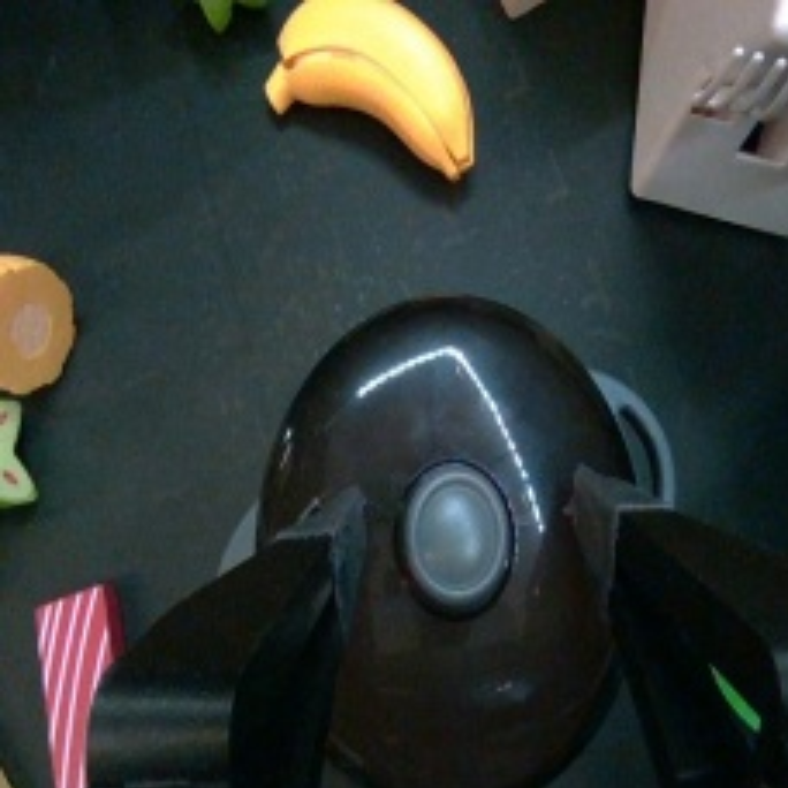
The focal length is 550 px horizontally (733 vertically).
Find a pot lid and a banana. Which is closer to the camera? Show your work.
Pot lid: at (444, 554), depth ≈ 13.5 cm
Banana: at (381, 77), depth ≈ 21.2 cm
Comparison: 13.5 < 21.2
Answer: pot lid
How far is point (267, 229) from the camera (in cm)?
22.8
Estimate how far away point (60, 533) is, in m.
0.205
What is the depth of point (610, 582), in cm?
12.6
